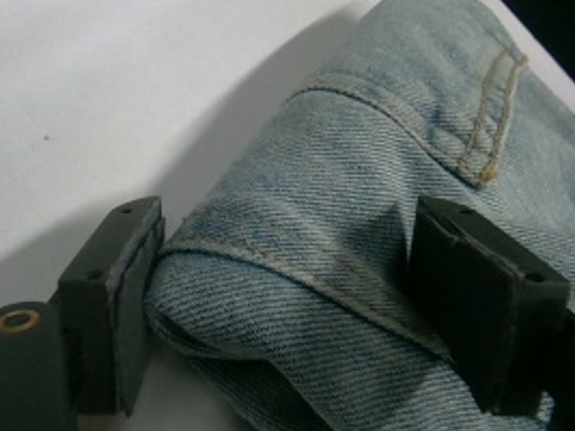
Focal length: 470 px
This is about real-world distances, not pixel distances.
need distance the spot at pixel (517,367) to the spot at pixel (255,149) approx. 0.058 meters
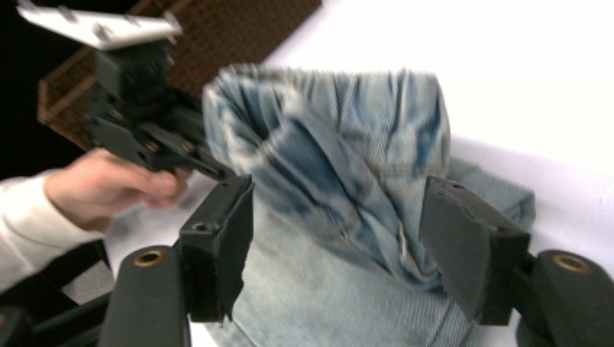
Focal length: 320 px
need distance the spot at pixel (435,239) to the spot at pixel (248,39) approx. 0.408 meters
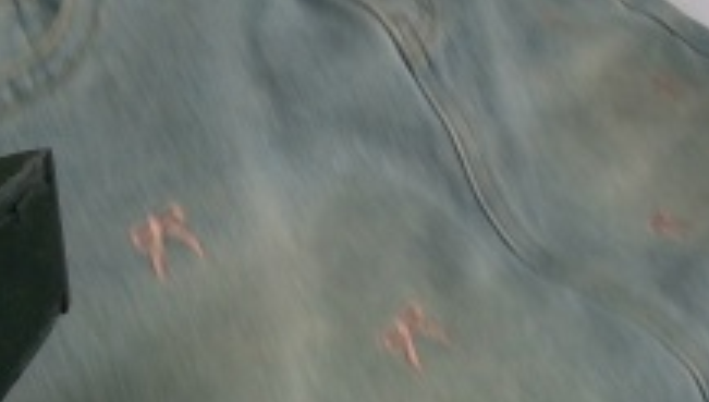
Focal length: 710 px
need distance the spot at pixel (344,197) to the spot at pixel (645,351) approx. 0.108 meters
